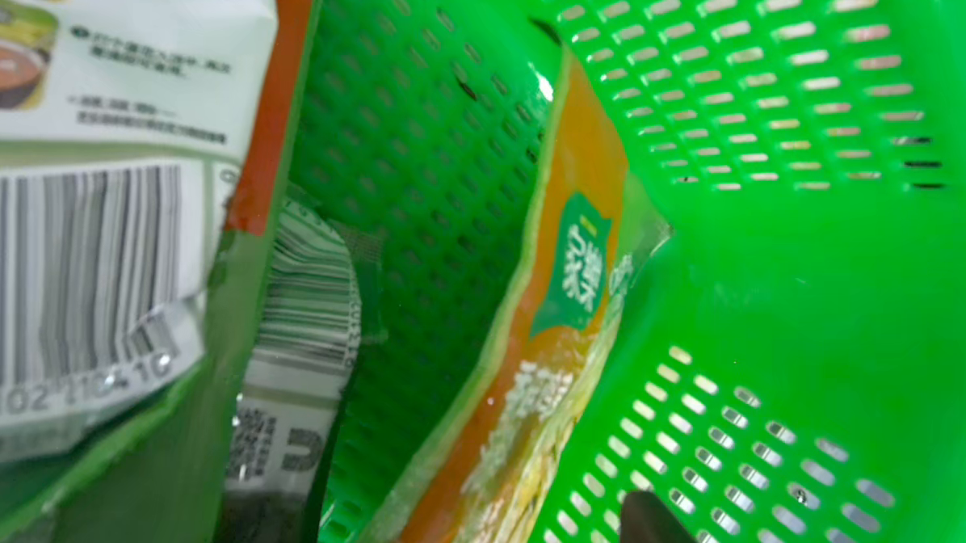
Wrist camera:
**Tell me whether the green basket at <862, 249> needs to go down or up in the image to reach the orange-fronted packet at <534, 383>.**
down

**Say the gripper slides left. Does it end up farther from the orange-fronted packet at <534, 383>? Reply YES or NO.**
YES

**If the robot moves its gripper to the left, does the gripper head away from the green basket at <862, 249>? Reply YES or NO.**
YES

